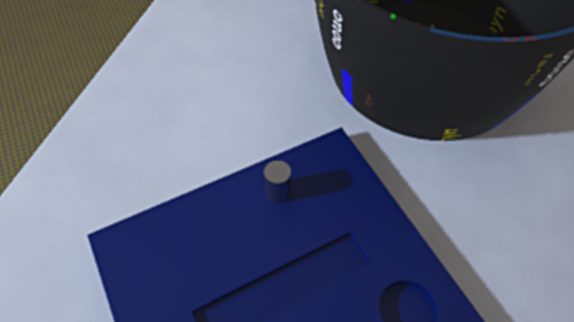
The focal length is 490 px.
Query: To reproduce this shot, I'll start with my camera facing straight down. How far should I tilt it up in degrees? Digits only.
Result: 34
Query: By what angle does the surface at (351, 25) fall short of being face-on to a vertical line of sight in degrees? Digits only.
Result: 85
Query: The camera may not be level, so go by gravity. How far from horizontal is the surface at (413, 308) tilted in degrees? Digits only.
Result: 0
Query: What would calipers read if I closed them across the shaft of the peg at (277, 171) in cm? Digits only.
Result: 1.4
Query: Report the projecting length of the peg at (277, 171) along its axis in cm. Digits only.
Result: 2.2
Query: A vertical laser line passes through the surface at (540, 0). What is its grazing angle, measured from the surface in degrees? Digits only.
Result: 12
